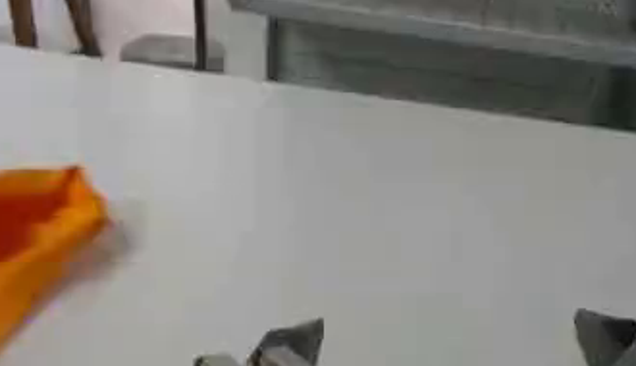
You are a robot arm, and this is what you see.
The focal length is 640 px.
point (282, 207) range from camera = 0.46 meters
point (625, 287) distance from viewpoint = 0.37 meters
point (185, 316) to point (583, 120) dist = 1.48 meters
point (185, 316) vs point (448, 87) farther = point (448, 87)
